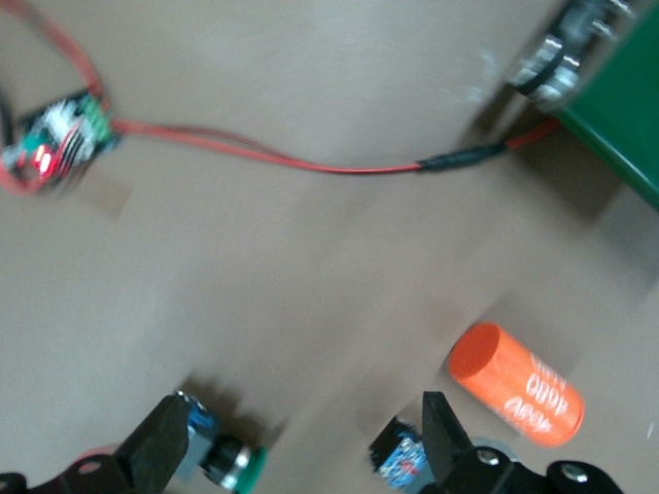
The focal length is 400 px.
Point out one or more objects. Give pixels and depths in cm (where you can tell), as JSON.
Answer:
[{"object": "red wire", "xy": [254, 154]}, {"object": "green-capped button", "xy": [224, 459], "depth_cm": 25.8}, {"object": "small circuit board", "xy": [57, 139], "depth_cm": 23.0}]

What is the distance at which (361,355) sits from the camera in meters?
0.282

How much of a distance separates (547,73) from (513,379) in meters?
0.177

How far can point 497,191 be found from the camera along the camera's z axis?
272 mm

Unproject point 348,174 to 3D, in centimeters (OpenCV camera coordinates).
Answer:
(1.0, -5.0, 26.1)

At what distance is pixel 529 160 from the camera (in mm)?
271

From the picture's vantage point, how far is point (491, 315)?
0.940 feet

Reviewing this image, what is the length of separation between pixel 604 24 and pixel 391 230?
15.8cm

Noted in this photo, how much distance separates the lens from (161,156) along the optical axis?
0.815 ft

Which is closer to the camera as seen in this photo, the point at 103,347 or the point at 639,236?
the point at 103,347

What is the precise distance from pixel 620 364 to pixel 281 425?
26.0 centimetres

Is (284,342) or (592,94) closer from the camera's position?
(592,94)

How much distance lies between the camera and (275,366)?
27.7 cm

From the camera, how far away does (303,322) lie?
0.274m

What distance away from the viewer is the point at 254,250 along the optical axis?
263 millimetres

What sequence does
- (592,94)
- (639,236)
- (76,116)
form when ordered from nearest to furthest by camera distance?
(592,94) < (76,116) < (639,236)

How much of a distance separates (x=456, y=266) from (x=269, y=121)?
0.520ft

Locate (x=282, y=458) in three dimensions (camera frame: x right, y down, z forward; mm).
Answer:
(-36, 150, 288)
